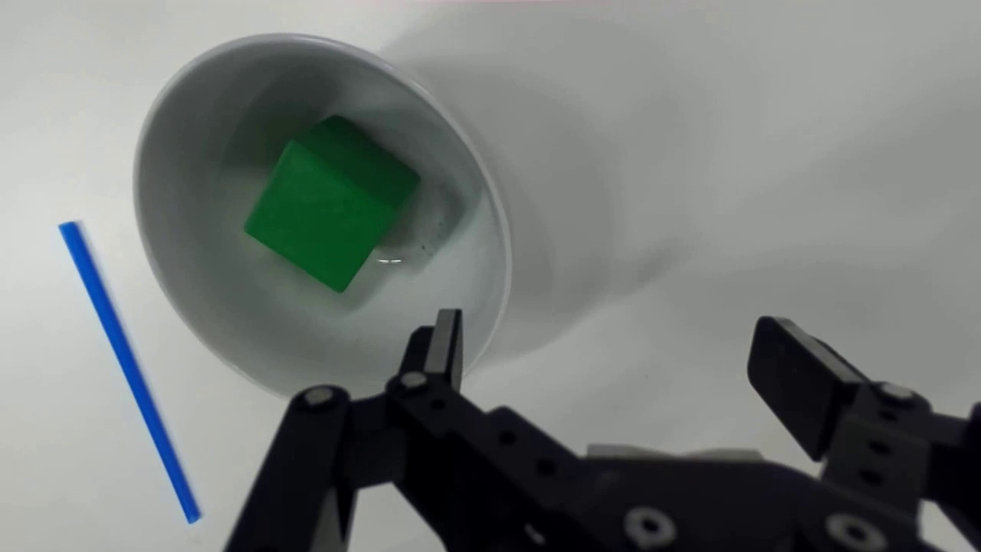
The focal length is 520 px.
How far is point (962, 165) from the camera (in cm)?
22.8
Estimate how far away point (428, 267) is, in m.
0.282
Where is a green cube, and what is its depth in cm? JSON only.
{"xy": [329, 202], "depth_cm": 22.4}
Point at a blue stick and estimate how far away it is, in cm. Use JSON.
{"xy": [129, 368], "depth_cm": 35.9}
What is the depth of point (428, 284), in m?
0.282
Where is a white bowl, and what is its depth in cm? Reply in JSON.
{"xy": [192, 192], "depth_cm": 22.9}
